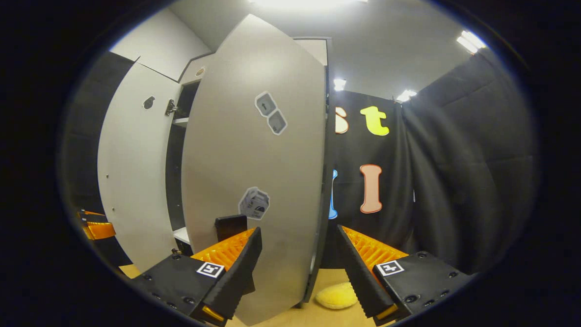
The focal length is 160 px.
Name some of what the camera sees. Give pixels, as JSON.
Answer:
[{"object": "dark handle", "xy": [230, 226]}, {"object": "table", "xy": [287, 321]}]

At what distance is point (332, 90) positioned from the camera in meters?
0.305

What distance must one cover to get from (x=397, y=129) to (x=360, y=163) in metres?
0.492

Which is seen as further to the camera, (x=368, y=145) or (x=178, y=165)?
(x=368, y=145)

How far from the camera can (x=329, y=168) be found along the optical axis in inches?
11.91

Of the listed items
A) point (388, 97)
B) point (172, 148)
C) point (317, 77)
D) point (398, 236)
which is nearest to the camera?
point (317, 77)

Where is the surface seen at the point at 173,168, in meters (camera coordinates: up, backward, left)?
(-0.024, -0.498, 0.469)

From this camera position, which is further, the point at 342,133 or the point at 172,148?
the point at 342,133

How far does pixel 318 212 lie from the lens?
0.998ft

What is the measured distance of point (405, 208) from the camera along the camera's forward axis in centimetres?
73.1

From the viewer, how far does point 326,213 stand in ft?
0.993

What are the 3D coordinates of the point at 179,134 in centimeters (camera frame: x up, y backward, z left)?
(13.0, -49.8, 44.4)

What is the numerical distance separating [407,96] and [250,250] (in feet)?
4.868

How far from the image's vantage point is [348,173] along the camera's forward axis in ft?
2.608

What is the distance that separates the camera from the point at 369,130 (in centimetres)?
90.9

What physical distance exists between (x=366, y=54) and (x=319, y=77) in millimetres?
1900

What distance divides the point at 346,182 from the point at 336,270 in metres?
0.646

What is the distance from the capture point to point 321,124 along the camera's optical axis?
0.301m
